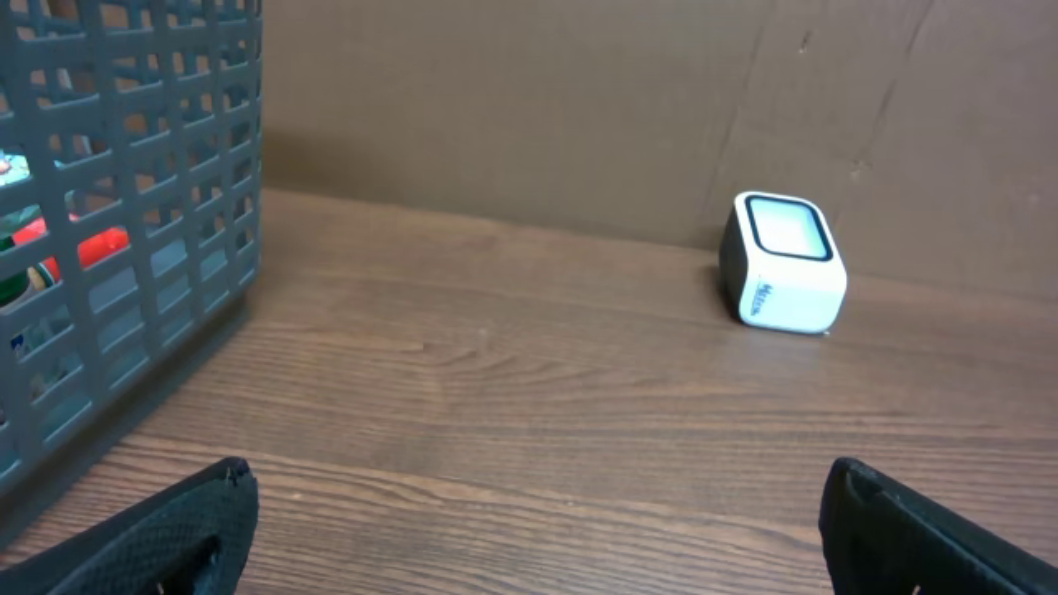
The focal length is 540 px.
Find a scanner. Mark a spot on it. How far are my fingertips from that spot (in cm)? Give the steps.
Where the fingertips would meet: at (525, 489), depth ≈ 9.5 cm
Scanner: at (786, 261), depth ≈ 47.1 cm
Ahead = object depth − fingertip depth = 47.1 − 9.5 = 37.6 cm
Right of the fingertips ≈ 22.5 cm
Down from the fingertips ≈ -6.7 cm
Distance = √(ahead² + right² + down²) = √(37.6² + 22.5² + (-6.7)²) = 44.3 cm
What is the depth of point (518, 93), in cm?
57.0
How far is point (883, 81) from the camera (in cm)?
53.3
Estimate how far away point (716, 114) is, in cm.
56.2
